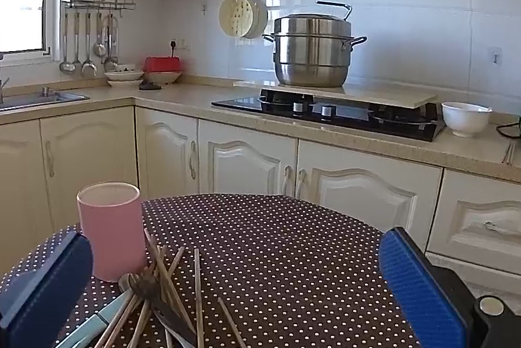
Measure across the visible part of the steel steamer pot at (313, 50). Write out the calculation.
True size ≈ 29.1 cm
Endpoints: (274, 66), (351, 35)
Size in pixels = √((351 - 274)² + (66 - 35)²) = 83 px
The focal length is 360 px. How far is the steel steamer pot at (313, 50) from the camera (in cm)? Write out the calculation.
Depth = focal length · true size / size in pixels = 360 · 29.1 / 83 = 126.2 cm
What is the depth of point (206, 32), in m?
1.97
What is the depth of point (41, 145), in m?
1.20
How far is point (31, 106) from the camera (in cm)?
123.6
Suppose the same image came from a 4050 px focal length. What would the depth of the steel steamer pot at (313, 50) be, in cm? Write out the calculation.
Depth = focal length · true size / size in pixels = 4050 · 29.1 / 83 = 1419.9 cm
